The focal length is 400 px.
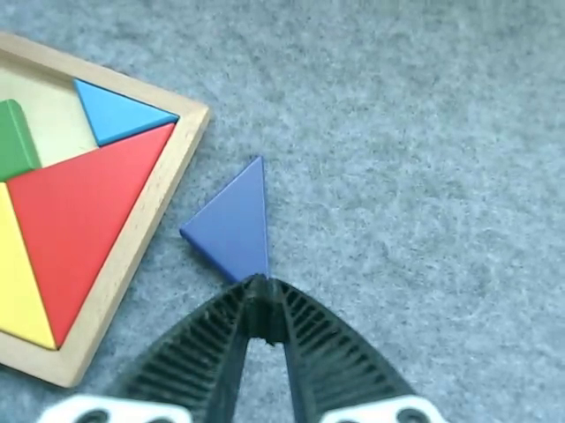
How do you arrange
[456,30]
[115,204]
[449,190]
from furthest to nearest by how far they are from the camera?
[456,30] → [449,190] → [115,204]

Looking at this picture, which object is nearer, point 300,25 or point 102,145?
point 102,145

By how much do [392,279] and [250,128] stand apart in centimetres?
9.2

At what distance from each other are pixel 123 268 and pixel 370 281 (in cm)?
9.8

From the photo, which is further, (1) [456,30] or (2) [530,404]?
(1) [456,30]

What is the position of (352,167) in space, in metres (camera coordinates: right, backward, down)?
(0.027, -0.181, -0.020)

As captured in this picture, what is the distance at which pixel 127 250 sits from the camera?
15.1 centimetres

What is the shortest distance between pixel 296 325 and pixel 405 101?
13.5 centimetres

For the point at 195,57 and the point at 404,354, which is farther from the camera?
the point at 195,57

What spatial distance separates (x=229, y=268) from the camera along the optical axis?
15.2 centimetres

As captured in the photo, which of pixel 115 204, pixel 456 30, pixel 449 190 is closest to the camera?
pixel 115 204

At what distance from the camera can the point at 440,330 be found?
0.536 feet

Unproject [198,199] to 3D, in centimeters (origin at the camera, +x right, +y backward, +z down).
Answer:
(-4.1, -17.0, -0.5)

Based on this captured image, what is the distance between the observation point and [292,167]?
0.584 feet

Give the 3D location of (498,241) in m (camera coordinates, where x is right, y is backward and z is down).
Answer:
(0.091, -0.178, 0.013)

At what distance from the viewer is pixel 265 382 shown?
151 mm

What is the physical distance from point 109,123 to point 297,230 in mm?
90

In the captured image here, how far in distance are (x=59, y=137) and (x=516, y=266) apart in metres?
0.204

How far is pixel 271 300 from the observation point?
114mm

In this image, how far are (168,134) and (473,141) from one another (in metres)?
0.141

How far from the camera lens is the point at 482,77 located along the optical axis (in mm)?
204

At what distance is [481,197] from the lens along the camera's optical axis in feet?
0.601

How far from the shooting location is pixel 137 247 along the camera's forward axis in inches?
5.98
